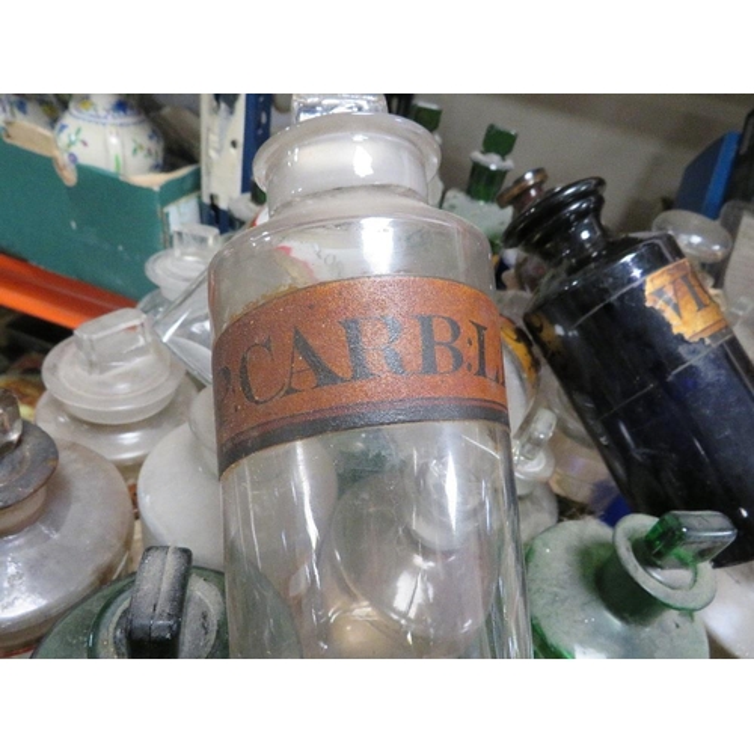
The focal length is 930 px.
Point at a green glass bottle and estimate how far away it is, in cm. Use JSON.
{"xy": [625, 585], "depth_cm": 31.3}
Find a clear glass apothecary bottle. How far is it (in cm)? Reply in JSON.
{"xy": [364, 392], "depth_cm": 26.8}
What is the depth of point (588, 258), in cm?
35.8
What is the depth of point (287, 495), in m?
0.287
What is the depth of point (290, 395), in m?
0.271
